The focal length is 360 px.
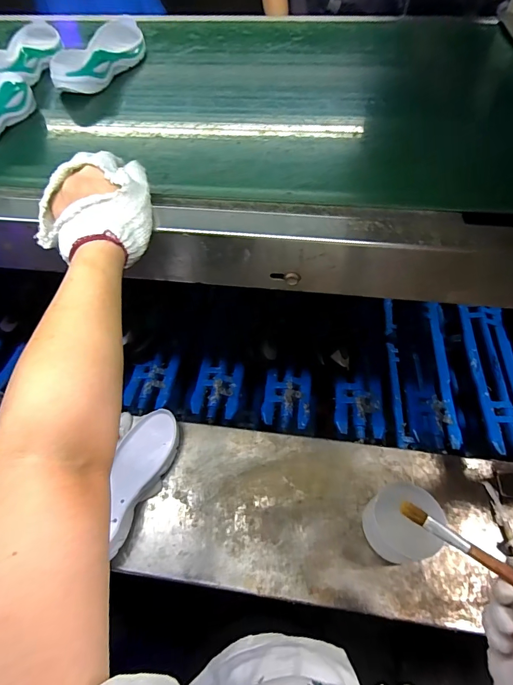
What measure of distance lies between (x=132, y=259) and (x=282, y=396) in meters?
0.442

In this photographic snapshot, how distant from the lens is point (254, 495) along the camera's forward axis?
579 mm

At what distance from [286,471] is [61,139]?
59.7 centimetres

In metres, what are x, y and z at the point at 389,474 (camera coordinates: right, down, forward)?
(0.221, 0.219, 0.595)

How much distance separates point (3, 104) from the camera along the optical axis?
49.5 centimetres

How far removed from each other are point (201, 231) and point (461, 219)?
27.1 centimetres

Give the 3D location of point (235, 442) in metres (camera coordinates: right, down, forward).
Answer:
(-0.036, 0.176, 0.634)

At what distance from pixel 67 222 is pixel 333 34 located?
656 mm

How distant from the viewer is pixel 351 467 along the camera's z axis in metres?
0.595

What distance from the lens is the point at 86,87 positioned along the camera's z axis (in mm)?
565

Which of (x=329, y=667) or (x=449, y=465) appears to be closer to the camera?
(x=329, y=667)

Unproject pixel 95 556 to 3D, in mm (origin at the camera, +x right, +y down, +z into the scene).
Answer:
(-82, 109, 182)

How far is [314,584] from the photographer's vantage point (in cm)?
50.9

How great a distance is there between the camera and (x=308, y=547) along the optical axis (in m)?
0.535

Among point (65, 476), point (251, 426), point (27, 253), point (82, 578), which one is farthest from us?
point (251, 426)

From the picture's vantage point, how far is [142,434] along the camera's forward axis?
2.051ft

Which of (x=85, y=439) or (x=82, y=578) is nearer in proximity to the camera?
(x=82, y=578)

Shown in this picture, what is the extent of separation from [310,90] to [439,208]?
0.313 metres

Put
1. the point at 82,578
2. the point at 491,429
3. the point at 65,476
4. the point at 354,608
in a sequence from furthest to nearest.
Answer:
the point at 491,429 > the point at 354,608 > the point at 65,476 > the point at 82,578

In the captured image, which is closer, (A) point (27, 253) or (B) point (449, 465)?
(A) point (27, 253)

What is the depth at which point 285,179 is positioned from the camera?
16.42 inches

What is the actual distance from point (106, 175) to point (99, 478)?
0.276 m

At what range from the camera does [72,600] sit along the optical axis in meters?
0.162
